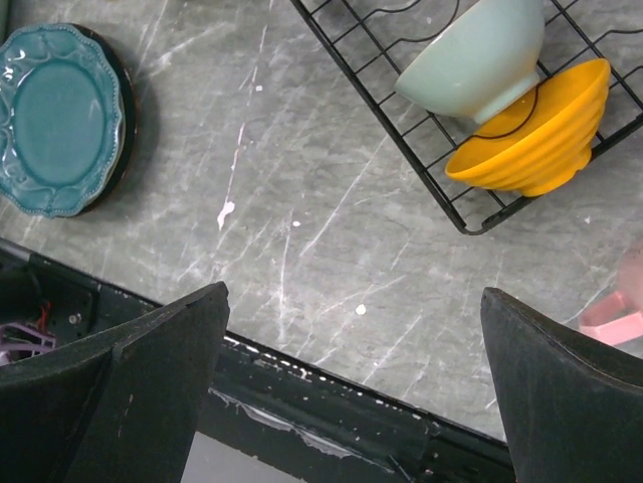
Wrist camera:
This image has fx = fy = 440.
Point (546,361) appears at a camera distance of 8.9 centimetres.
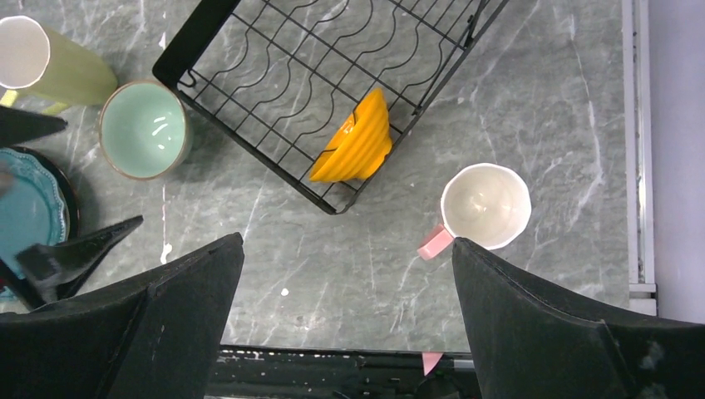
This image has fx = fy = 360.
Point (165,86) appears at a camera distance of 42.5 centimetres.
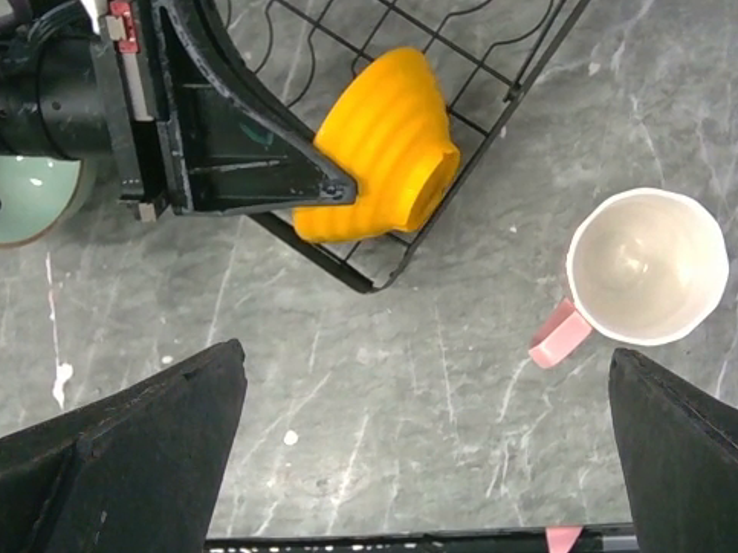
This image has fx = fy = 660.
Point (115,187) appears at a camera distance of 50.4 centimetres.
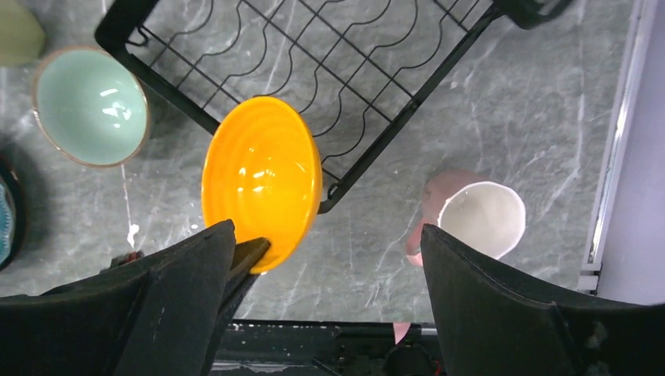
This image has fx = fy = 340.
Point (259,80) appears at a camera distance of 39.7 centimetres.
